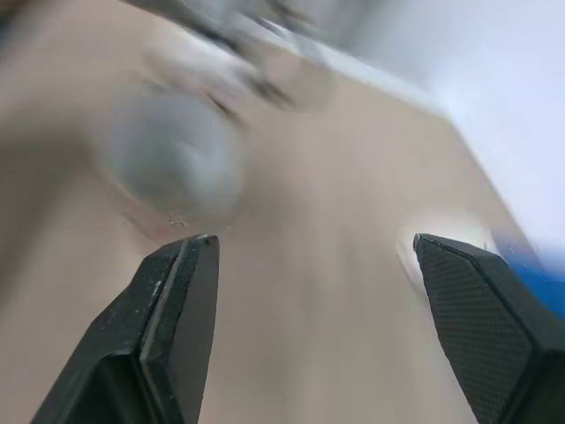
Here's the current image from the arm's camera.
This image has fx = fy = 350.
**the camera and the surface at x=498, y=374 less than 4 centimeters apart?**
No

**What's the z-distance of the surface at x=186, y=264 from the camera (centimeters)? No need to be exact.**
7 centimeters

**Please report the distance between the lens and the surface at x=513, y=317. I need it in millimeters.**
62 millimeters

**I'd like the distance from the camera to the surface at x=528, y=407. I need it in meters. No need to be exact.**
0.06 meters

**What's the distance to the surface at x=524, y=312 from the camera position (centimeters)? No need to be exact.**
6 centimeters

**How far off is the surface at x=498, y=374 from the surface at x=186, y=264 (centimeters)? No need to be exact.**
7 centimeters

